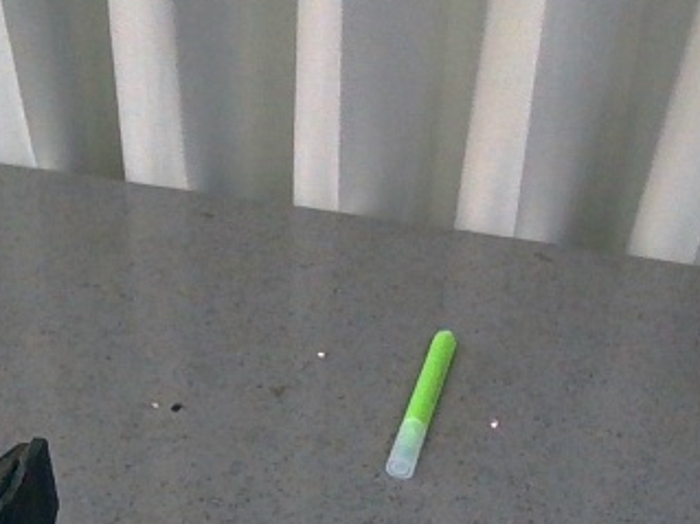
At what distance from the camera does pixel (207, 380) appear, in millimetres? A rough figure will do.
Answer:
542
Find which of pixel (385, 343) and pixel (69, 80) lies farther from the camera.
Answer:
pixel (69, 80)
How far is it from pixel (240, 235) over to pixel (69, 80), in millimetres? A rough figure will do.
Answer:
221
